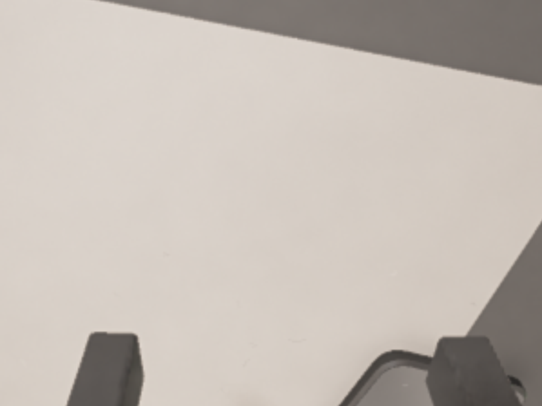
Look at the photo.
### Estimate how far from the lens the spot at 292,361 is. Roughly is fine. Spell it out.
Twenty-two centimetres

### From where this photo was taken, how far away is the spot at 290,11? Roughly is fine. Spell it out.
Fourteen centimetres

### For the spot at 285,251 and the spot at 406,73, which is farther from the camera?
The spot at 285,251

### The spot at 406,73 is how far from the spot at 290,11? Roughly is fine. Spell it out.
Four centimetres

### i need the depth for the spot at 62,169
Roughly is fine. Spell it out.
Sixteen centimetres

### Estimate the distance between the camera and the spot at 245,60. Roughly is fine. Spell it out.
Fifteen centimetres

